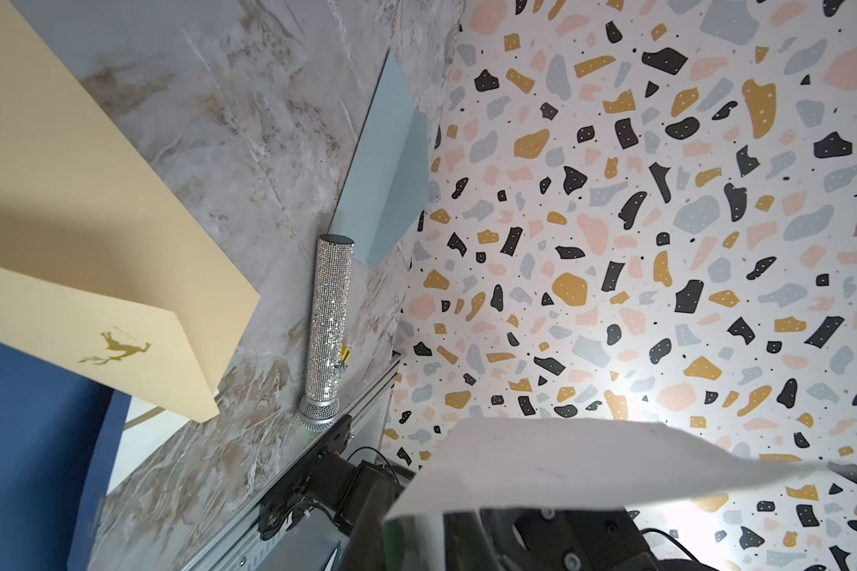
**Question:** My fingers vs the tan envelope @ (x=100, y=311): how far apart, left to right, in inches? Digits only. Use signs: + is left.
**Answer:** 6.0

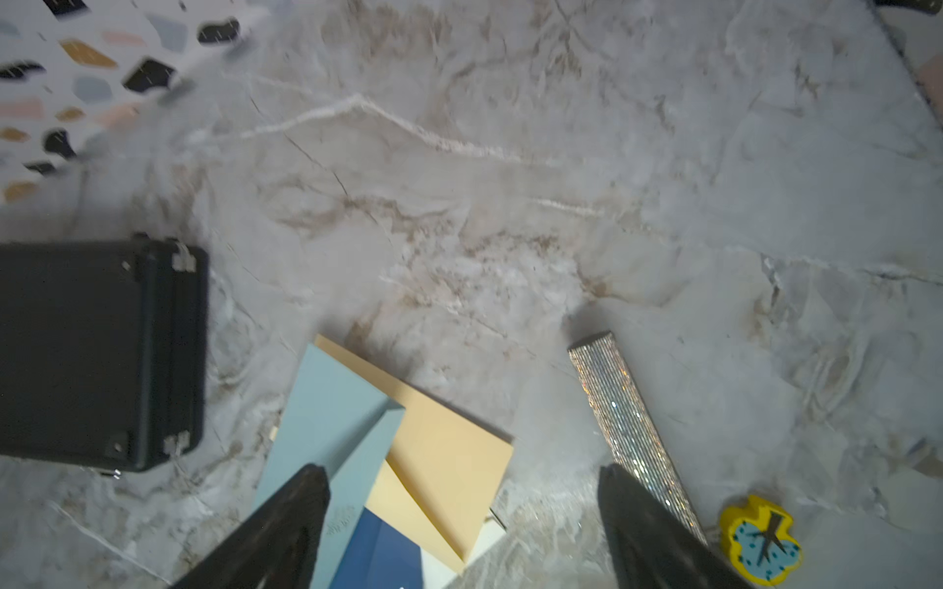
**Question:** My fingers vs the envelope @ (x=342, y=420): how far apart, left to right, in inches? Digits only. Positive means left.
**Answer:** 4.5

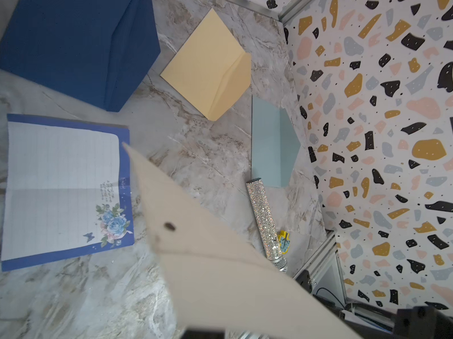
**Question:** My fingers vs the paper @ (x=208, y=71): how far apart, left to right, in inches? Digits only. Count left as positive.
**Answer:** 3.6

